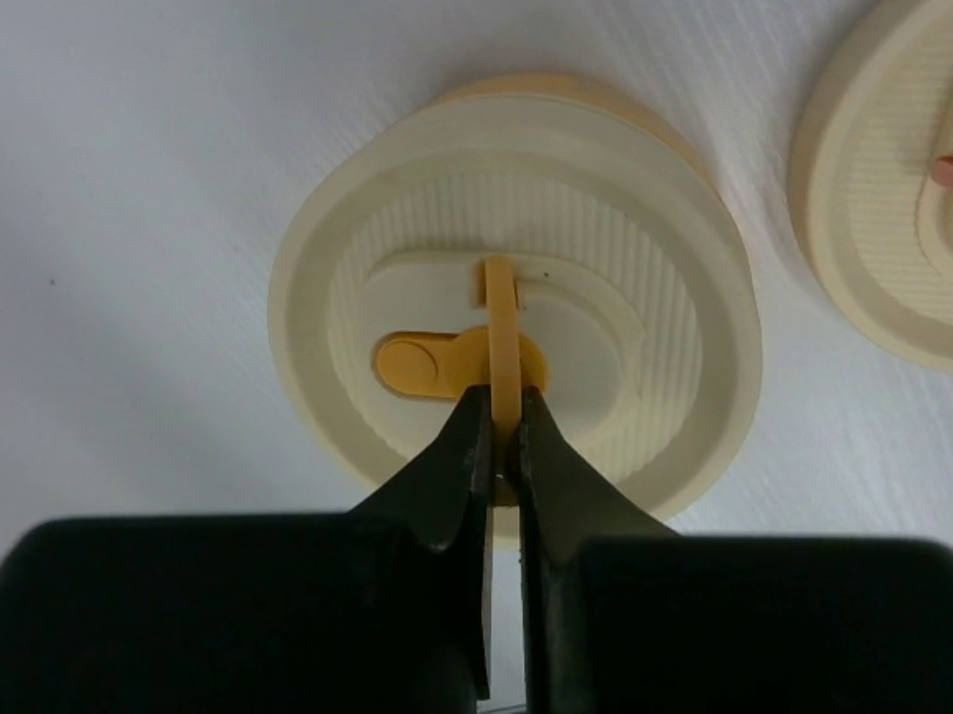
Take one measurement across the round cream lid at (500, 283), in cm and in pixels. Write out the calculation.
True size ≈ 10.7 cm
Endpoints: (277, 258), (755, 313)
Apparent size = sqrt((755 - 277)^2 + (313 - 258)^2) = 481 px
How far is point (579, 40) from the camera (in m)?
0.171
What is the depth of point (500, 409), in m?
0.125
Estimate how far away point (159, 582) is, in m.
0.033
